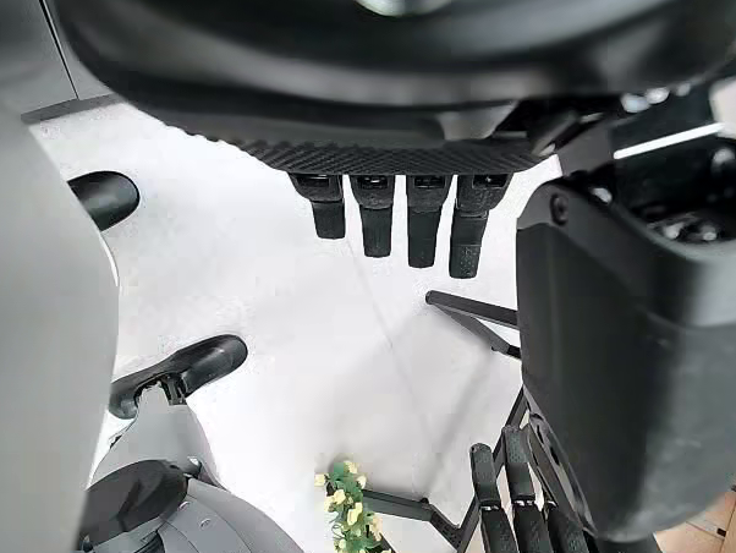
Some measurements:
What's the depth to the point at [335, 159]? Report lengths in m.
0.081
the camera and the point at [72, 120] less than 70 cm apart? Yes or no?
yes
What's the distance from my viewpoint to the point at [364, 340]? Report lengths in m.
0.717
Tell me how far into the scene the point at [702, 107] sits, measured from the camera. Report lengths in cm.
4.3
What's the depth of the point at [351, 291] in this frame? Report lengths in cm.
69.3
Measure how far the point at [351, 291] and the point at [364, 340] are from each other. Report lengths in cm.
10.2
